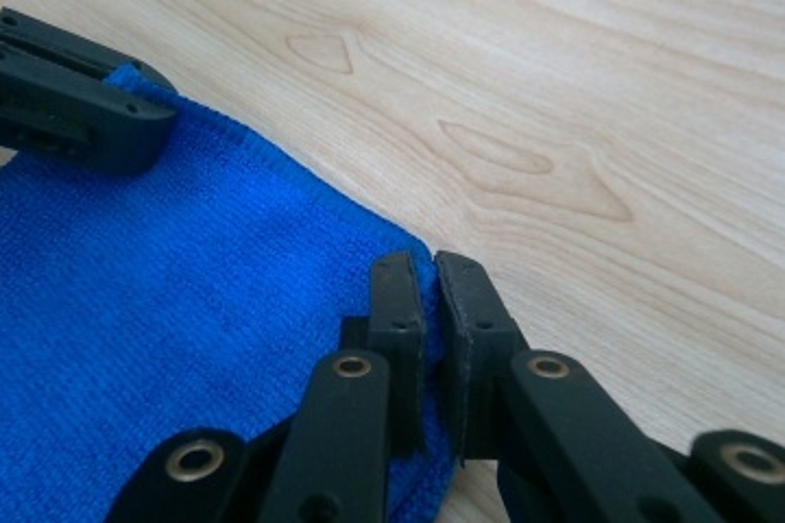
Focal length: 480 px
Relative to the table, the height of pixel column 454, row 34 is 0 cm.
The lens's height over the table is 11 cm.
